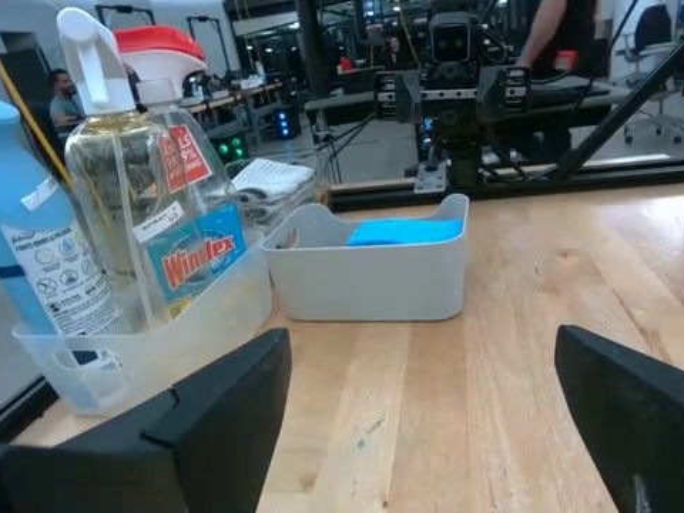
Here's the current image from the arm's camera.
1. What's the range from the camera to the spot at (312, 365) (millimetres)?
394
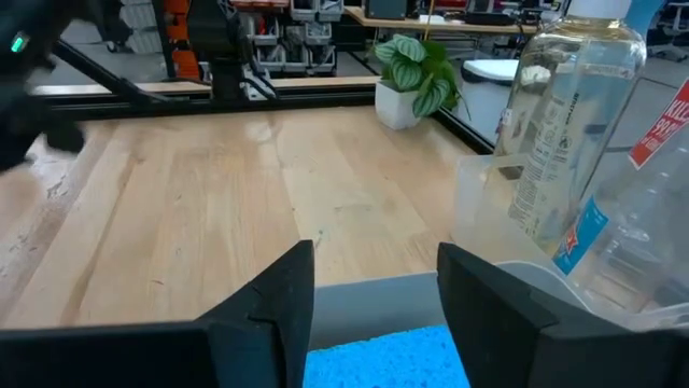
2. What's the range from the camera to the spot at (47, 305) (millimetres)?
279
